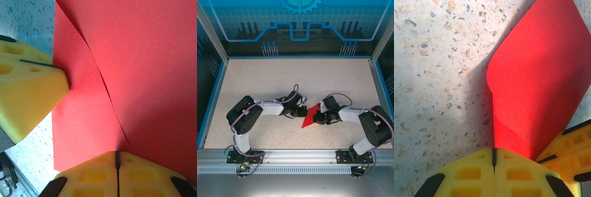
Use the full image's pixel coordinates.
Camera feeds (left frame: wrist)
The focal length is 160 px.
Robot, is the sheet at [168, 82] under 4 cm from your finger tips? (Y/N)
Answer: N
